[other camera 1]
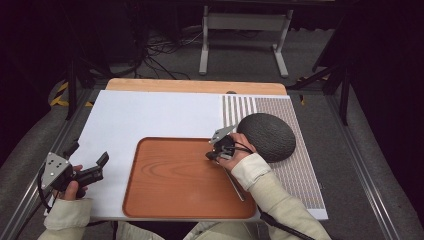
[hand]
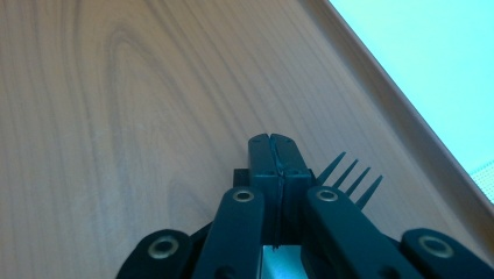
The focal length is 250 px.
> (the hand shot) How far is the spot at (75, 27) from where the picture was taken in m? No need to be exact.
0.16 metres
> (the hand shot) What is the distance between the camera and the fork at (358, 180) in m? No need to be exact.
0.12 metres
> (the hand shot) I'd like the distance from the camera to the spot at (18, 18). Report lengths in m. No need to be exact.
0.16 metres
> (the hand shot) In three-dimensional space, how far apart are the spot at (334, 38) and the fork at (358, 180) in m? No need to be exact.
0.08 metres
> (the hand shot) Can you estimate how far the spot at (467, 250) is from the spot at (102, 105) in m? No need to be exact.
0.16 metres
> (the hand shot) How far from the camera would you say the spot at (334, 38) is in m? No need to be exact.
0.15 metres
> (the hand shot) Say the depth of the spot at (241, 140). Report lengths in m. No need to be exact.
0.13 metres
